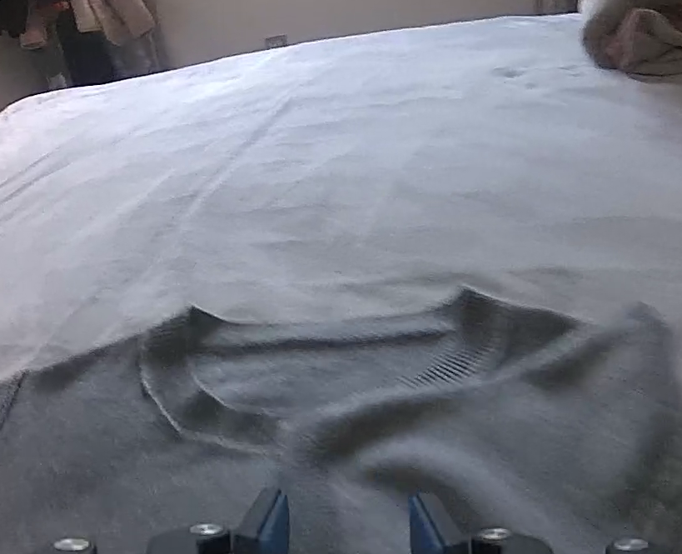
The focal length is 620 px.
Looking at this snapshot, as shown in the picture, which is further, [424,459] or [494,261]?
[494,261]

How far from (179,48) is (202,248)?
2.12 meters

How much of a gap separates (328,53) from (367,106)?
43.1 centimetres

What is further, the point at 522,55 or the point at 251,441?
the point at 522,55

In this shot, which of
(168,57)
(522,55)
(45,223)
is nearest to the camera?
(45,223)

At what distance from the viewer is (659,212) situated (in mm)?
370

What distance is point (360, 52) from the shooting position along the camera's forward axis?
1034 millimetres

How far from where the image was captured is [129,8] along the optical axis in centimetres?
209.6

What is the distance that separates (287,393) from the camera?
0.951 ft

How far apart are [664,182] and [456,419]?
0.28m

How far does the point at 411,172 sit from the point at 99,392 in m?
0.30

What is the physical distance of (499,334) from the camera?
0.951 ft

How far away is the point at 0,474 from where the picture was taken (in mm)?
275

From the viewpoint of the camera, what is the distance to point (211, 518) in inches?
8.95

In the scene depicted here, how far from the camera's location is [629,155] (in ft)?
1.49

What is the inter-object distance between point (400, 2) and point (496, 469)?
7.049 ft

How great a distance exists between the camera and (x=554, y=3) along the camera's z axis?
184.0 centimetres

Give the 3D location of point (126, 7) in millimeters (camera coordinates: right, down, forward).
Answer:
(-800, -1038, 2089)

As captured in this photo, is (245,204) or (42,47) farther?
(42,47)

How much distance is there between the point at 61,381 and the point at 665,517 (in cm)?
31.5

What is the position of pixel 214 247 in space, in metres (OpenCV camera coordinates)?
(-0.094, -0.023, 0.454)

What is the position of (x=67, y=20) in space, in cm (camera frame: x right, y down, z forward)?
(-104.0, -101.6, 207.6)

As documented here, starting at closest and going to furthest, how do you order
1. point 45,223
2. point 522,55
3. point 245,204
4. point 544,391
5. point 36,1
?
point 544,391, point 245,204, point 45,223, point 522,55, point 36,1
